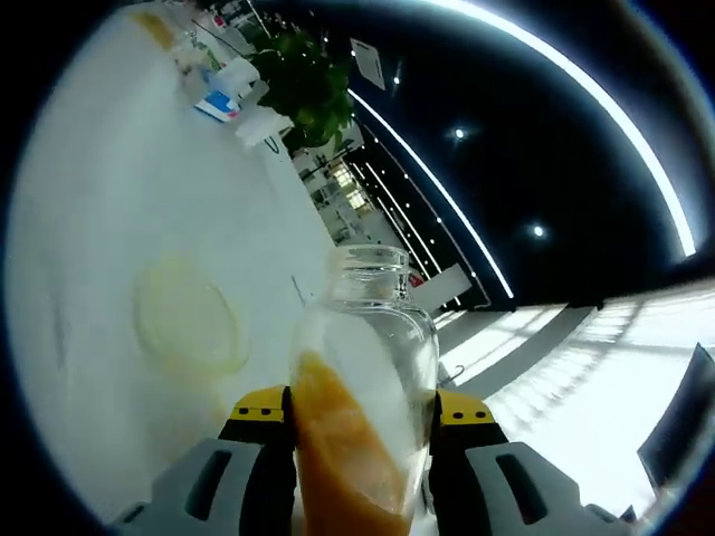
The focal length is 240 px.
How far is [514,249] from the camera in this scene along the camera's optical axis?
3.147 meters

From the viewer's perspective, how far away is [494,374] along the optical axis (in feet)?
6.579

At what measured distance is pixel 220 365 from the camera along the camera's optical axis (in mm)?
142

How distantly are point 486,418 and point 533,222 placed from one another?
10.867ft

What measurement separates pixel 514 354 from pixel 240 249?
2.704 meters

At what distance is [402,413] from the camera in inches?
3.07

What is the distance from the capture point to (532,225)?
8.339 ft

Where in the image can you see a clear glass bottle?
(363, 391)

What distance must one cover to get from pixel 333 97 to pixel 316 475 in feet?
1.847

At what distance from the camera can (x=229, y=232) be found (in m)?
0.248

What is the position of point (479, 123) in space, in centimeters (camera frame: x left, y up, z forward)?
(-142.2, 195.3, 232.5)

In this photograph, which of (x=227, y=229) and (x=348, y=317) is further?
(x=227, y=229)

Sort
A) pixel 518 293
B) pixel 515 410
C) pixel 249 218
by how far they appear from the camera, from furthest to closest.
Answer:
pixel 518 293 → pixel 515 410 → pixel 249 218

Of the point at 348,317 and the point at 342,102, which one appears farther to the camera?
the point at 342,102

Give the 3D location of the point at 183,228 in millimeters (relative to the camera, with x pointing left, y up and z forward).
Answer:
(172, 44, 168)

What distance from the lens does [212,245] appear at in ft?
0.672

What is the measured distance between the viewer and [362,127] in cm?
472.3

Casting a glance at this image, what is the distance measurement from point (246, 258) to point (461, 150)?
3.627m
